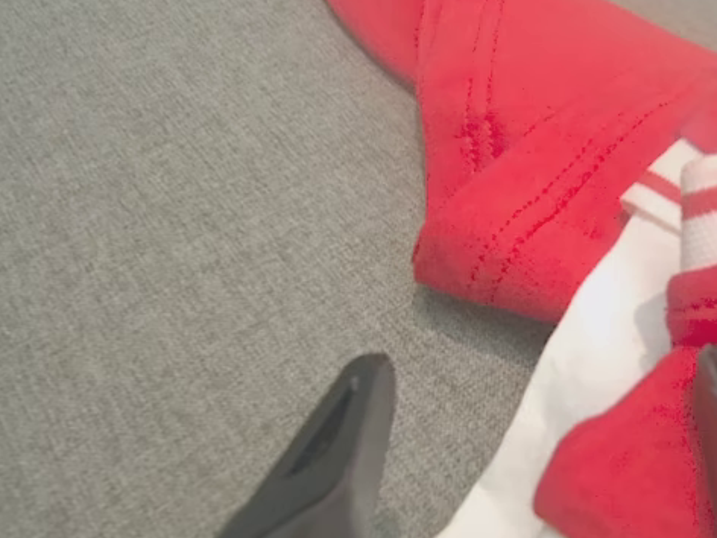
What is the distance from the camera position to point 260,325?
0.554 feet

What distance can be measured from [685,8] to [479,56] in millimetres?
122

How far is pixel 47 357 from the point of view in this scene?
171mm

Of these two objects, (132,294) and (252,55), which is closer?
(132,294)

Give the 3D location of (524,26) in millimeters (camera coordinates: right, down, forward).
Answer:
(46, -68, 204)

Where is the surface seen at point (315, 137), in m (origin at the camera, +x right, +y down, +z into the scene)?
(-0.011, -0.035, 0.207)

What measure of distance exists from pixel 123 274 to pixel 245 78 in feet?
0.24

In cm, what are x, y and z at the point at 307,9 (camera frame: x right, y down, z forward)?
(-1.6, -8.4, 25.1)

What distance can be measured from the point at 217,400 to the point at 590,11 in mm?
150

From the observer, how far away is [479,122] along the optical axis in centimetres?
17.6

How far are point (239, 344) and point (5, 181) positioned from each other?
0.08m

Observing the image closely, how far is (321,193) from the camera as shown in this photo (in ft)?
0.63

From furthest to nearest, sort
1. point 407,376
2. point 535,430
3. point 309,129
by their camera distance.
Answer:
1. point 309,129
2. point 407,376
3. point 535,430

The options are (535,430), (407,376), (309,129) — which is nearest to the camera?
(535,430)

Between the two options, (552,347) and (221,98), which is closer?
(552,347)

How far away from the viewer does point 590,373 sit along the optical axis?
0.12m

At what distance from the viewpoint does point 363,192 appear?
19.2cm

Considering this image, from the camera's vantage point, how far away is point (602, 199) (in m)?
0.15

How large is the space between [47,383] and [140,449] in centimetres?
2.6

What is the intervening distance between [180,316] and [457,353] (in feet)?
0.20

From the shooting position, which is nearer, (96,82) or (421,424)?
(421,424)

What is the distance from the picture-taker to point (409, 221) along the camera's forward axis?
18.4cm

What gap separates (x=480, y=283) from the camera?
14.9cm
